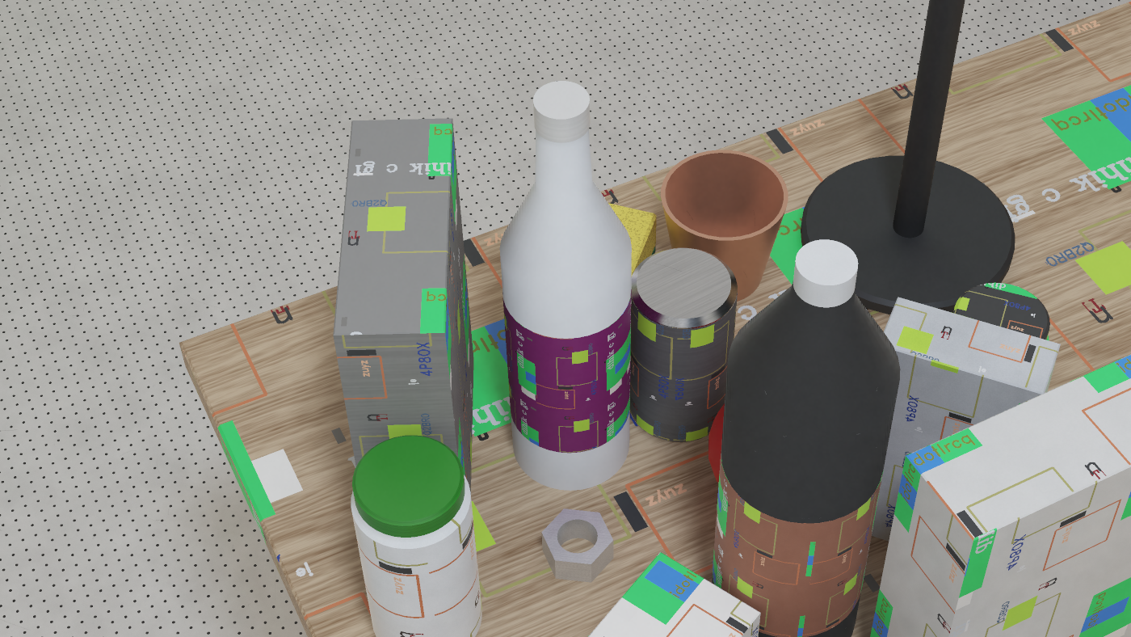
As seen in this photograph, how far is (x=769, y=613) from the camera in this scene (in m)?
1.067

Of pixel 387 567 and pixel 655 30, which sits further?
pixel 655 30

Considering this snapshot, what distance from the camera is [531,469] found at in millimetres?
1199

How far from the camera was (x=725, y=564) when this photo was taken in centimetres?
106.8

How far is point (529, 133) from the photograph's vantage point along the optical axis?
7.872 feet

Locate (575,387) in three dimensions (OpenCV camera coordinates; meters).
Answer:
(0.006, 0.041, 1.122)

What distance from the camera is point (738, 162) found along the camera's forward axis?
1.291 m

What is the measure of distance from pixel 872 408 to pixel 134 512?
49.65 inches

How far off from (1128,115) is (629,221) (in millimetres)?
406

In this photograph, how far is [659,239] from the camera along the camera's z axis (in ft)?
4.405

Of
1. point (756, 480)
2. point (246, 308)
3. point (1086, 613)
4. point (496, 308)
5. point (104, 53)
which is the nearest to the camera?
point (756, 480)

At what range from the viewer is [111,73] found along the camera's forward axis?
2.489 m

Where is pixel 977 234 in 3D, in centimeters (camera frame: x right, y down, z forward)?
(28.9, -5.9, 132.1)

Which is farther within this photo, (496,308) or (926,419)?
(496,308)

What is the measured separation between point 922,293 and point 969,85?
0.769ft

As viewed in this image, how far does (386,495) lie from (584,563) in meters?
0.169

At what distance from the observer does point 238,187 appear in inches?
92.36
